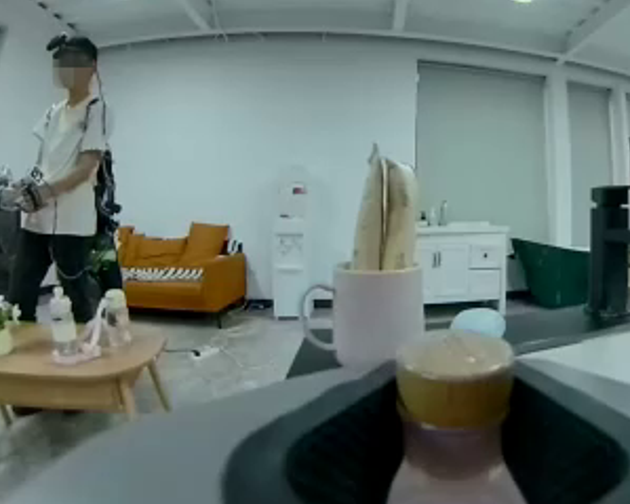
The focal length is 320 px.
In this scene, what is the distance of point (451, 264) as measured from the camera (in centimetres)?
236.7

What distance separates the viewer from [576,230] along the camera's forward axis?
8.855 feet

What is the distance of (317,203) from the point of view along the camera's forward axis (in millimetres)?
2979

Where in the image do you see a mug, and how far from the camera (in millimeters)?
(371,302), 250 millimeters

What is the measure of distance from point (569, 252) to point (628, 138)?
2.107 m

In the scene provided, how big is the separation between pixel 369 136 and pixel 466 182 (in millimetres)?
1073

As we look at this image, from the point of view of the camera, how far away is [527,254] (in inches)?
91.92

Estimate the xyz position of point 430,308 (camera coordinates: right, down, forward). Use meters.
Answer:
(0.965, 0.517, 2.632)

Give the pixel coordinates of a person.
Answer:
(66,178)

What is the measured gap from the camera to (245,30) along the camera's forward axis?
2.764 m

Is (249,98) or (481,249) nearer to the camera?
(481,249)

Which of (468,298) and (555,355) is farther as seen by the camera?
(468,298)

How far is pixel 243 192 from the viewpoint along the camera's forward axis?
3088 millimetres

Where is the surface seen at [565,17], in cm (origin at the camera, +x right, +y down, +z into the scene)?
(214.1, -222.7, 181.5)

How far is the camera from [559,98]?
243.5cm

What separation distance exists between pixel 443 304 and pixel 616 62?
3403mm

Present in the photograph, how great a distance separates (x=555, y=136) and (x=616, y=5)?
1487 mm

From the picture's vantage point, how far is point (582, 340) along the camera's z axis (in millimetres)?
261
